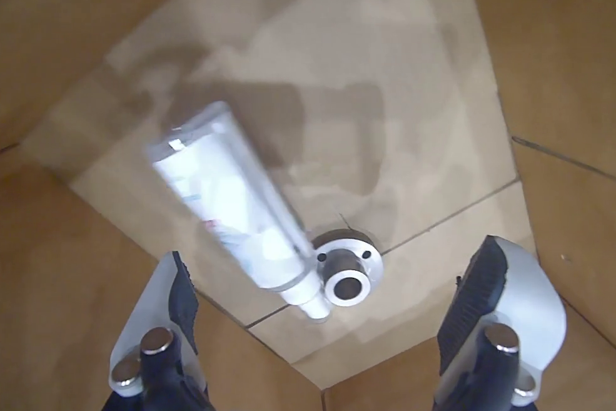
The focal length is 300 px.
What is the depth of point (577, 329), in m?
0.202
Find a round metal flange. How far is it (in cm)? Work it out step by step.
Pixel: (348, 259)
Edges: (338, 230), (361, 301)
Size in the image = √((361 - 338)² + (301 - 230)²) = 75 px
True size ≈ 4.8 cm
Depth = focal length · true size / size in the image = 300 · 4.8 / 75 = 19.2 cm
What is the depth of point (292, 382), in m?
0.256
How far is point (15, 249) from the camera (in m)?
0.120
